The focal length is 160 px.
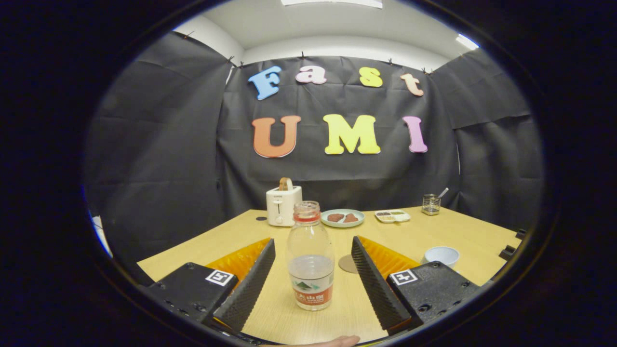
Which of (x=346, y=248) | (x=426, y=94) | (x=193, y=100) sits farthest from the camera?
(x=426, y=94)

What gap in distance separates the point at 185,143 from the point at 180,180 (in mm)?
243

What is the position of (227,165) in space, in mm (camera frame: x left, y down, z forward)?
(564, -109, 931)

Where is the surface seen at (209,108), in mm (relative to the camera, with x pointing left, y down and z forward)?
(704, -557, 797)

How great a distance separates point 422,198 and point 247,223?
41.39 inches

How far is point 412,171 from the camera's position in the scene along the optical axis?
2.861ft

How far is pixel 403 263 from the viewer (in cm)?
8.5

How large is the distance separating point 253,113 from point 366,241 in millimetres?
1096

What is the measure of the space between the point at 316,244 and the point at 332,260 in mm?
37

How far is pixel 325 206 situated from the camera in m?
0.88

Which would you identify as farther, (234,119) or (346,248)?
(234,119)

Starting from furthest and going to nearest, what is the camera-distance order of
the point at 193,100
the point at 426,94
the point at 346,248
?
the point at 426,94 > the point at 193,100 > the point at 346,248

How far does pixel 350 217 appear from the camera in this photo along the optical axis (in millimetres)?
653

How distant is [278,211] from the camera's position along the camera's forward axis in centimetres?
60.2

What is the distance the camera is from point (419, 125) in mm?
873

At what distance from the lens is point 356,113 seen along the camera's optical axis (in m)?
0.91

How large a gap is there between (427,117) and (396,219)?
92.9cm

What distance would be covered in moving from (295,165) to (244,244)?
1.957ft

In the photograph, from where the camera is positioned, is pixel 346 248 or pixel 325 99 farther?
pixel 325 99

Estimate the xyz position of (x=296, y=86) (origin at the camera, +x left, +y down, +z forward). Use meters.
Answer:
(0.119, -0.762, 0.933)

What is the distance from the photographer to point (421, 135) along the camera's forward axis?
87.1 centimetres

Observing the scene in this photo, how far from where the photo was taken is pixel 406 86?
88.4 cm
